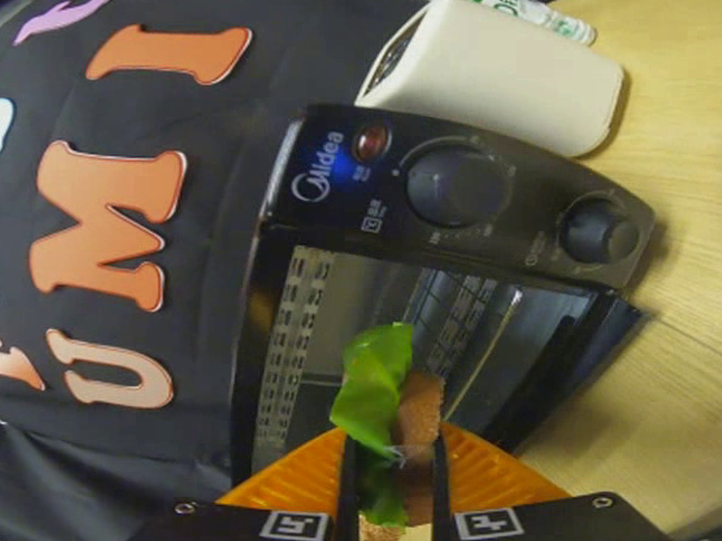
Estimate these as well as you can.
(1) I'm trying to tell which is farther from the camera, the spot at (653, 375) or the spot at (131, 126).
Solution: The farther one is the spot at (131, 126).
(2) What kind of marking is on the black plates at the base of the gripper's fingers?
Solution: Each plate has a square black-and-white marker on it.
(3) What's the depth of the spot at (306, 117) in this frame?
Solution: Roughly 12.4 cm.
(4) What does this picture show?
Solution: A gripper with orange fingers holds a piece of food with something green and leafy in front of a small black oven on a wooden surface, beside a black cloth with large orange letters.
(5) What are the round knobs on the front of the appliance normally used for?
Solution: They are turned to adjust settings such as the temperature and cooking time.
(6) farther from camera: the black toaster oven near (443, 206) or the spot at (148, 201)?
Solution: Looks like the spot at (148, 201).
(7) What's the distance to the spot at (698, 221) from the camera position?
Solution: 13.6 cm.
